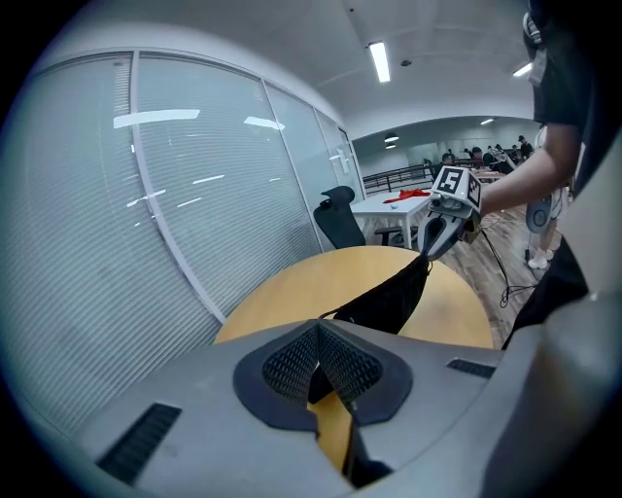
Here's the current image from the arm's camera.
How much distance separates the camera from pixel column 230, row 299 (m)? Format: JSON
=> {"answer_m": 0.690}
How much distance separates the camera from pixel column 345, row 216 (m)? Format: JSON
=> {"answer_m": 1.145}
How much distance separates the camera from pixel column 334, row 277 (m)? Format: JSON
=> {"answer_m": 0.652}
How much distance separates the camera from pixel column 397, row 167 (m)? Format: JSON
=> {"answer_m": 3.731}
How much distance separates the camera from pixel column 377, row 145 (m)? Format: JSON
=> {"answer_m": 3.557}
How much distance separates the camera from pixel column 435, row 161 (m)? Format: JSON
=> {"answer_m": 3.147}
